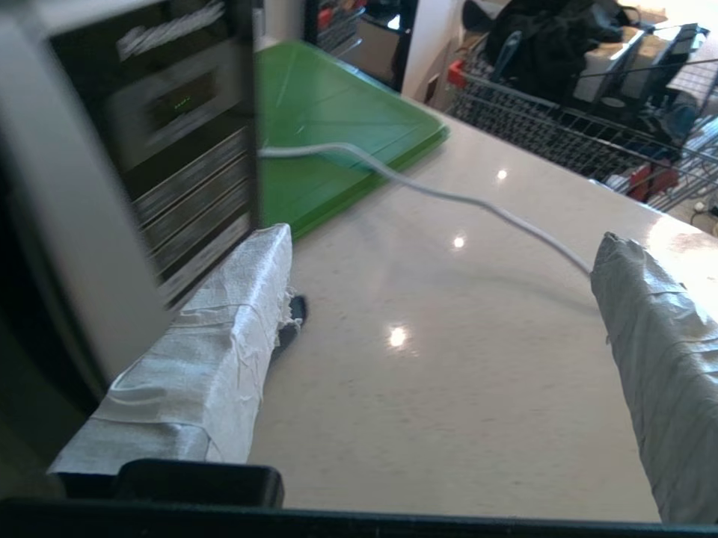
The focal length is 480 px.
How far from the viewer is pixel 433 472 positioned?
1.138ft

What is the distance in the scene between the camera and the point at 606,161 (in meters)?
1.035

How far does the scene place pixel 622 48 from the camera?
984mm

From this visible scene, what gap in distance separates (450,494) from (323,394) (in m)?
0.119

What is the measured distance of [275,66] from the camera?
70.0cm

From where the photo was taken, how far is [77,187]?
145mm

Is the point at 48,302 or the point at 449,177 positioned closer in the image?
the point at 48,302

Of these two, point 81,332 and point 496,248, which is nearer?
point 81,332

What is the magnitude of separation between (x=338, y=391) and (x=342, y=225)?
194 millimetres

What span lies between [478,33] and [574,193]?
82.4cm

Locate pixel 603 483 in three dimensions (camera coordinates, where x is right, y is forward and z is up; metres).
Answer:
(0.191, 0.359, -0.168)

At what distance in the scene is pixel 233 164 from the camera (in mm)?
225

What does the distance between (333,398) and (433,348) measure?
4.02 inches

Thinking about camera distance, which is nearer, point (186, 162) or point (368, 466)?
point (186, 162)

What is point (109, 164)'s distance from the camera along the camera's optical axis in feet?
0.524

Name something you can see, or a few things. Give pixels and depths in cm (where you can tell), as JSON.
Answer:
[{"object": "white cable", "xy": [440, 197]}, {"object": "green board", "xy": [321, 126], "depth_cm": 61.4}]

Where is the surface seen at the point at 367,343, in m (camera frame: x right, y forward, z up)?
(0.008, 0.416, -0.064)

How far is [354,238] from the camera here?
1.648 feet
